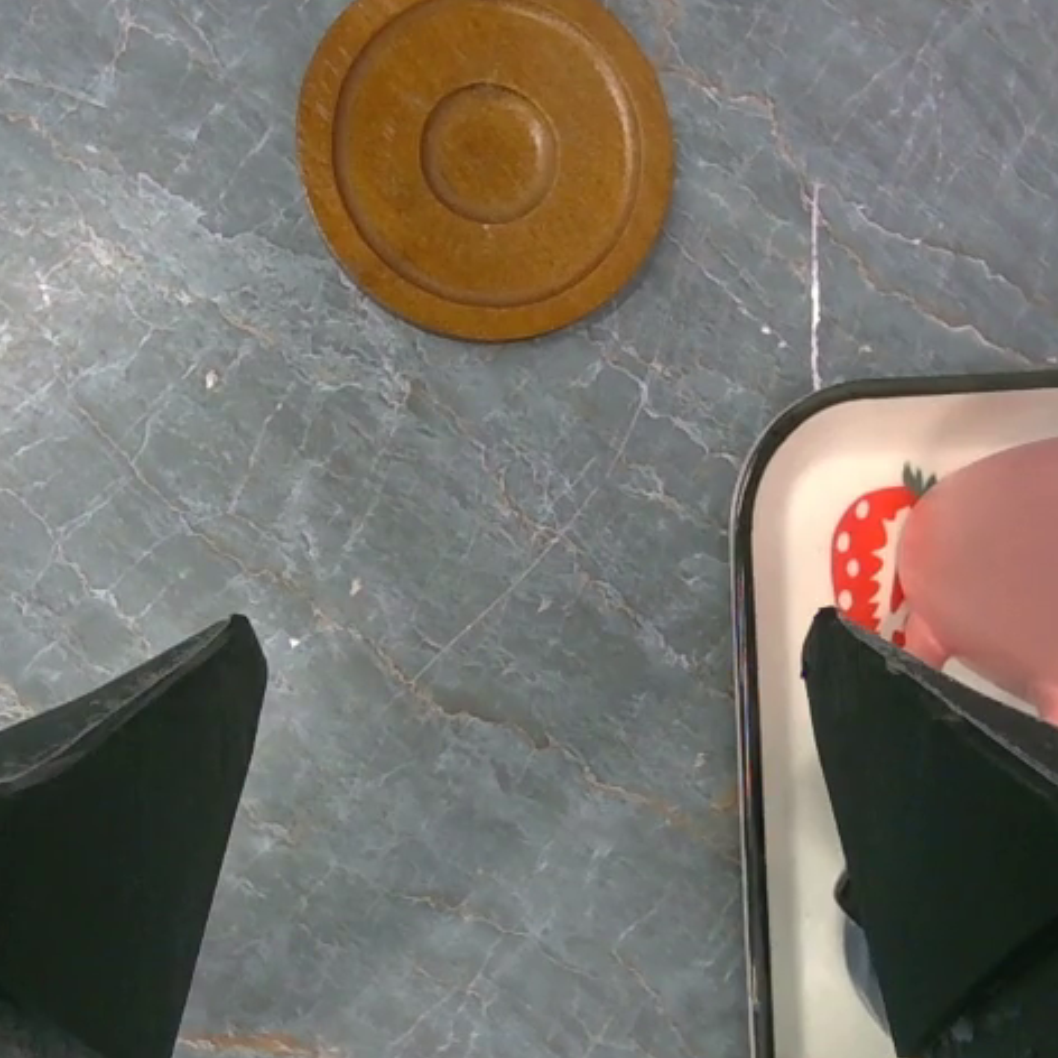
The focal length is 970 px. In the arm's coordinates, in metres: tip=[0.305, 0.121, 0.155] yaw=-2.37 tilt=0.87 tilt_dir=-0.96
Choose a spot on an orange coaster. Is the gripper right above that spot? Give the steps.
Orange coaster: pixel (485, 128)
Going straight down, the gripper lands at: (444, 568)
Gap right in the image ≈ 0.012 m
Gap up in the image ≈ 0.130 m
Image right, in the arm's axes = (cos(yaw), sin(yaw)) = (cos(-2.37), sin(-2.37)) = (-0.717, -0.697)
Image up, in the arm's axes = (-sin(yaw), cos(yaw)) = (0.697, -0.717)
Move = gap right × image right + gap up × image up = 0.012 × (-0.717, -0.697) + 0.130 × (0.697, -0.717) = (0.082, -0.102) m
New position = tip + move = (0.305, 0.121) + (0.082, -0.102) = (0.387, 0.019) m
Distance to move = √(0.082² + (-0.102)²) = 0.131 m
Lined up (within 0.02 m)? 0.131 ≥ 0.02, so no
